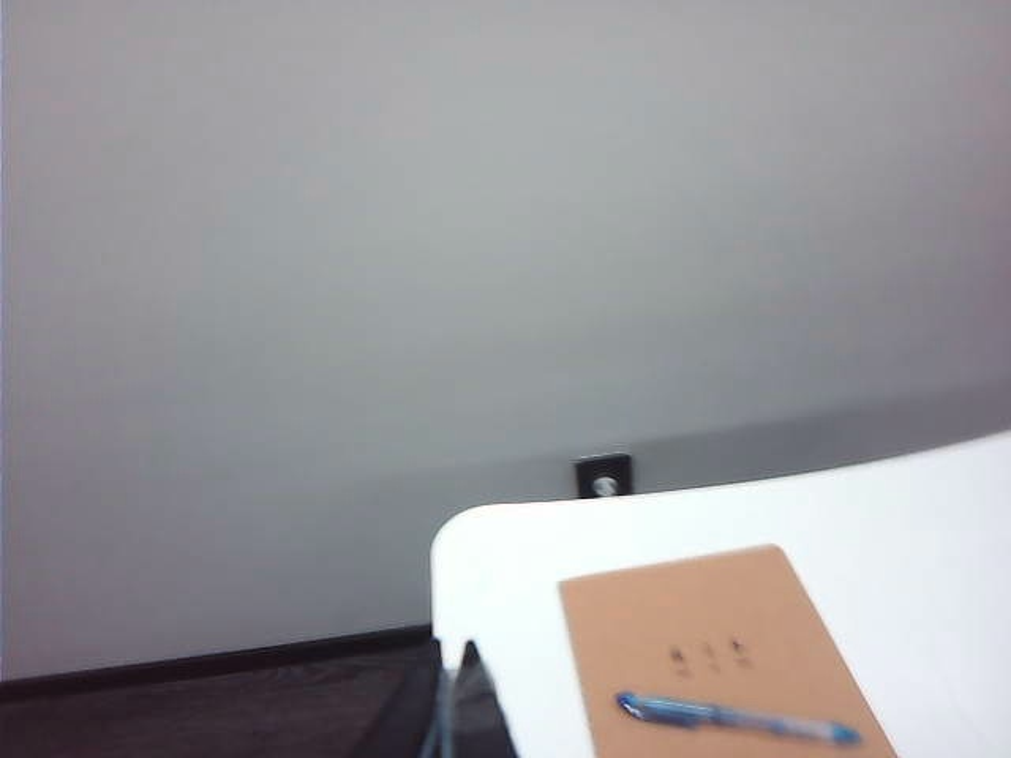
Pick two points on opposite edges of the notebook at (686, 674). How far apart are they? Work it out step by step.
Physical span ≈ 17.7 cm
Edge pixels: (584, 692), (836, 650)
Apparent span = √((836 - 584)² + (692 - 650)²) = 255 px
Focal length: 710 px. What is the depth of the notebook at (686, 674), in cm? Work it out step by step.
Distance = focal length × physical span / apparent span = 710 × 17.7 / 255 = 49.3 cm
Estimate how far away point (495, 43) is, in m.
0.718
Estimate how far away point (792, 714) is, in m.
0.464
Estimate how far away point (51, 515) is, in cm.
104.4
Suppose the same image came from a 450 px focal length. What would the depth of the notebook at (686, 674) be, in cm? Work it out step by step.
Distance = focal length × physical span / apparent span = 450 × 17.7 / 255 = 31.2 cm
